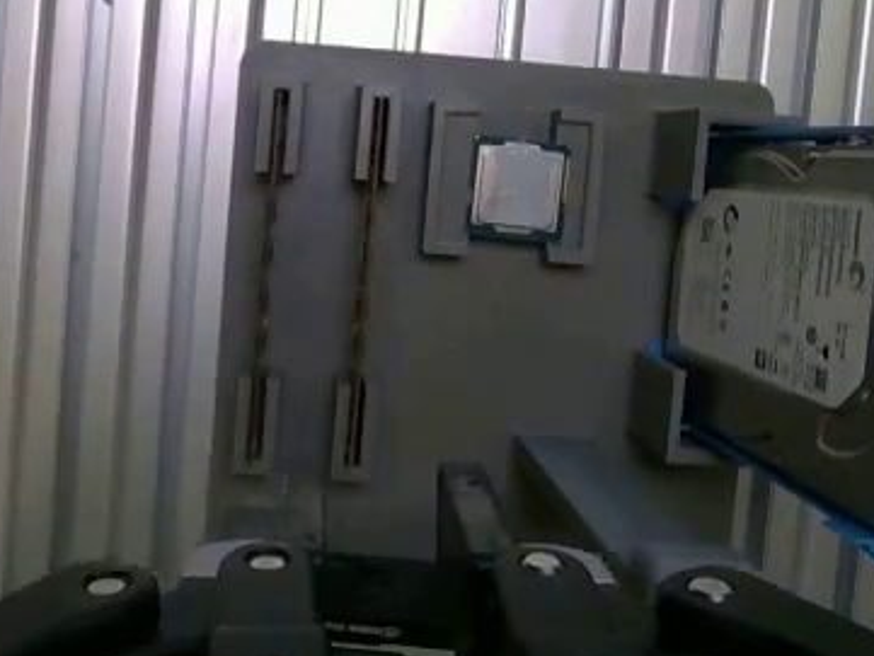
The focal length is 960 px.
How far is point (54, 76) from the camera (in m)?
0.365
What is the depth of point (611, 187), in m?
0.365
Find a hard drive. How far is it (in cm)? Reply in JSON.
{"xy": [809, 306], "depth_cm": 27.5}
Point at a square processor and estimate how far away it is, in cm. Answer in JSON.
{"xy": [519, 187], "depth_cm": 35.4}
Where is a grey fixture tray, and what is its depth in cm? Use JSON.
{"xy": [507, 378], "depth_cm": 36.8}
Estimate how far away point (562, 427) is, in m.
0.370
